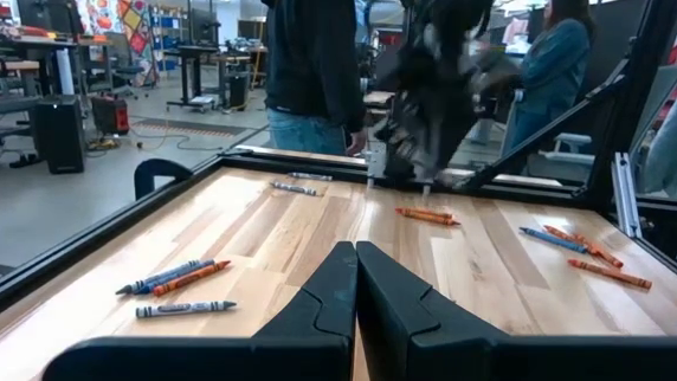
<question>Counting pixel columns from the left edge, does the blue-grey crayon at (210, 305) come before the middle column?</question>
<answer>Yes</answer>
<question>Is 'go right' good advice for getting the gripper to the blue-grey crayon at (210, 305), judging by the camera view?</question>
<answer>No</answer>
